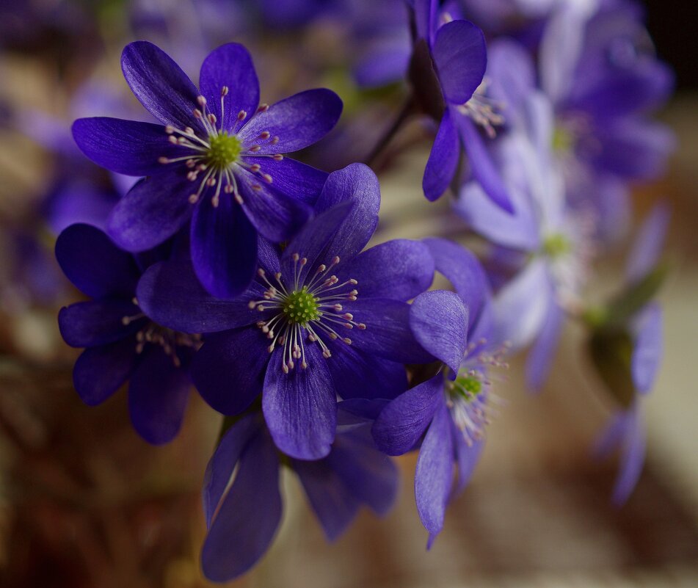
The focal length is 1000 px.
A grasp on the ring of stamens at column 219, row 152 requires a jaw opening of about 1.2 cm.
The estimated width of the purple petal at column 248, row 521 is 0.6 cm.
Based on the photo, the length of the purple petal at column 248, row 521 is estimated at 1.6 cm.
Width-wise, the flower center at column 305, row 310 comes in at 1.2 cm.
